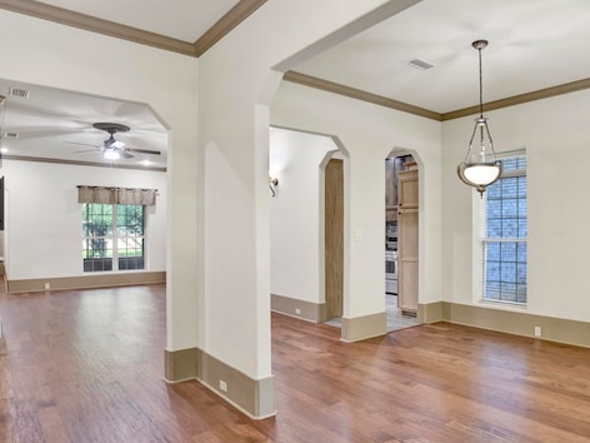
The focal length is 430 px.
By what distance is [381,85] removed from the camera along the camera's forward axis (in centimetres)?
500

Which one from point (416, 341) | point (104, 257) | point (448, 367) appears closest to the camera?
point (448, 367)

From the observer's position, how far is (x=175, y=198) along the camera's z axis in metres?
3.94

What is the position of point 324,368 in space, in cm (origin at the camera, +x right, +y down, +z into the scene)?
(30, 146, 424)

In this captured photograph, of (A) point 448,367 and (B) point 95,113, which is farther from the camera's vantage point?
(B) point 95,113

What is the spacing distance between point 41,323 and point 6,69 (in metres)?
4.56

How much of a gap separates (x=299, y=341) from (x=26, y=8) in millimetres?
4137

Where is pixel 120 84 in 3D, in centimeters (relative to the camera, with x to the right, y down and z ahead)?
(-143, -113, 370)

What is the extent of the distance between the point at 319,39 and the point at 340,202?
4.23m

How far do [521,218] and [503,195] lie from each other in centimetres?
42

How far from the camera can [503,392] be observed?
3460mm

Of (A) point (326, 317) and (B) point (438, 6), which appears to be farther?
(A) point (326, 317)

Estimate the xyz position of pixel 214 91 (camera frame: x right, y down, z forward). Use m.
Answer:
(-0.68, -1.11, 3.78)

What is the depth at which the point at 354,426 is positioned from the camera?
2942 millimetres

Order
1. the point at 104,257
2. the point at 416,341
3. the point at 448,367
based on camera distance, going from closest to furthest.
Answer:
the point at 448,367, the point at 416,341, the point at 104,257

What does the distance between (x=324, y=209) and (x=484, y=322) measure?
9.03ft

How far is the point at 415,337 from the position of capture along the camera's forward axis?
17.6 ft

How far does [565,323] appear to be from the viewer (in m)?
4.83

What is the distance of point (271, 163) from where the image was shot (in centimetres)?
730

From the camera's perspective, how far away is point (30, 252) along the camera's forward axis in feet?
32.5

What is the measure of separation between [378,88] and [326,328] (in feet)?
10.7

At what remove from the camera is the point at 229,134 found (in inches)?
139

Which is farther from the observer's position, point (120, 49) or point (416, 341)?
point (416, 341)
